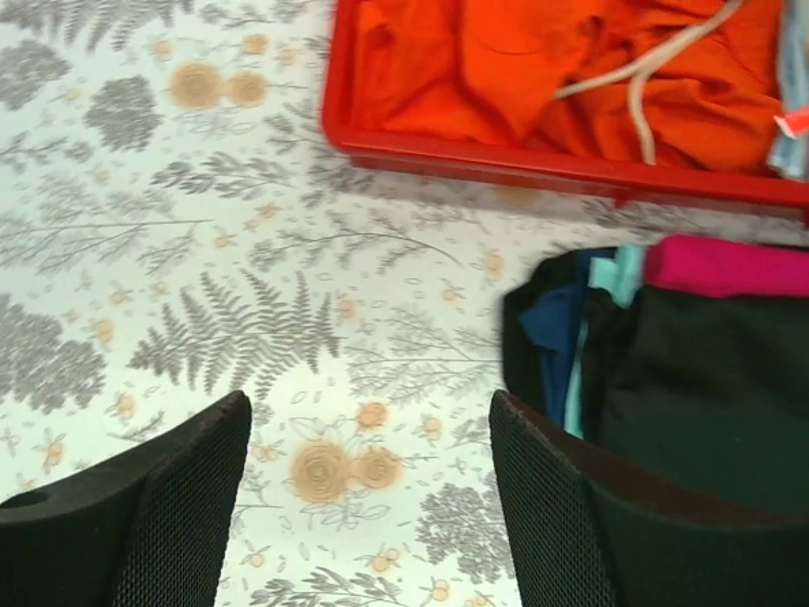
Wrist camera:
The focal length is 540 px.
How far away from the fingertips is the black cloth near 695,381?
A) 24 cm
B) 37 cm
A) 24 cm
